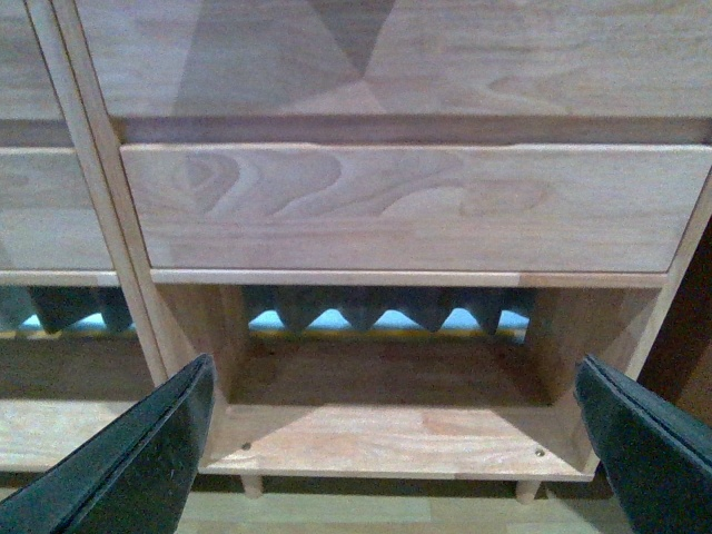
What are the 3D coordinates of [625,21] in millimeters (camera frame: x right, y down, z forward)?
(204, -190, 332)

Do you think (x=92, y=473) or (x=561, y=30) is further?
(x=561, y=30)

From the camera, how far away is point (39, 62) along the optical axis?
0.366 m

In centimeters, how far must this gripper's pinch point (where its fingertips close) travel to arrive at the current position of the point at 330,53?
31.8

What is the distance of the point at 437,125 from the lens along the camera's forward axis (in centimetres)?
38.7

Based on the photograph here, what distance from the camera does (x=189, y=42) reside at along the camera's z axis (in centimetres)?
35.3

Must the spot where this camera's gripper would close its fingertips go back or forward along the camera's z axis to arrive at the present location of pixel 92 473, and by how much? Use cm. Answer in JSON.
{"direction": "back", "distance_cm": 3.5}

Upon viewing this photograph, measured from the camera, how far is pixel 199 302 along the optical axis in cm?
58.0

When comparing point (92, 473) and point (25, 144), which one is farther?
point (25, 144)

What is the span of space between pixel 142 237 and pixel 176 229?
4.0 centimetres

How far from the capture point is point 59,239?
459 millimetres

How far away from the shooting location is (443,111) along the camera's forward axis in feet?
1.234

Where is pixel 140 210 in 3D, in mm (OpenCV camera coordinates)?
(-212, -61, 434)

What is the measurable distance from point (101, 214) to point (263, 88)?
8.25 inches

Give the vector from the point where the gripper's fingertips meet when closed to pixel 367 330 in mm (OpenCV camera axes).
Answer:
(15, 96, 799)

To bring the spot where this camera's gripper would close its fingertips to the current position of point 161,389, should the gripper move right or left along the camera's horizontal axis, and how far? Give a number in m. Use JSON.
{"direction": "left", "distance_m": 0.046}

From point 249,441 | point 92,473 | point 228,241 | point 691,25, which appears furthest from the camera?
point 249,441

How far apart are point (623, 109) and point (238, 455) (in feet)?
2.125

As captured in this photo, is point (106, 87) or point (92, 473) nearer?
point (92, 473)

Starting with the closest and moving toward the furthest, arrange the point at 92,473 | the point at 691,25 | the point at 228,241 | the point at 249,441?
the point at 92,473
the point at 691,25
the point at 228,241
the point at 249,441

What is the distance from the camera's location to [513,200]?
413mm

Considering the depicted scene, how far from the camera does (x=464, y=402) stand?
74.4cm

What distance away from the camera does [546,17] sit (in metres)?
0.332

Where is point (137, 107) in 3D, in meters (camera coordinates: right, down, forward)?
(-0.194, -0.146, 0.389)

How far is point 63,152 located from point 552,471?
2.365 ft

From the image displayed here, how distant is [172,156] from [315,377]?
50.3cm

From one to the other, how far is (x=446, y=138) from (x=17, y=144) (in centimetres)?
39.8
